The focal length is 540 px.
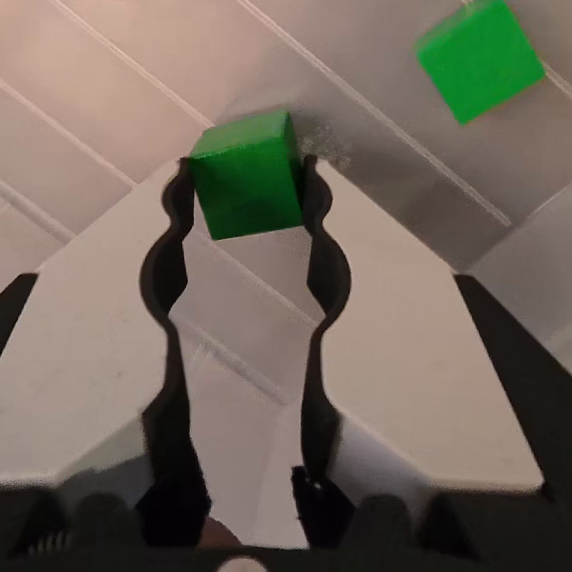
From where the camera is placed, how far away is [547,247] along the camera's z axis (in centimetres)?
14.5

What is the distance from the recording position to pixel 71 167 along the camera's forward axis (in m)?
0.171

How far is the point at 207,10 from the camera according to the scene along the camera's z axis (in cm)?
13.6

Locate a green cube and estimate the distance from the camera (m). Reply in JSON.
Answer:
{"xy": [247, 182], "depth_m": 0.131}

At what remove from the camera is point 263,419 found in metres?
0.210

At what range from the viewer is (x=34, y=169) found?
0.174 meters

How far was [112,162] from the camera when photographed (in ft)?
0.550

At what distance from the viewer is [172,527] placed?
0.548 feet

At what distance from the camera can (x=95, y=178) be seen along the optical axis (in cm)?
17.2
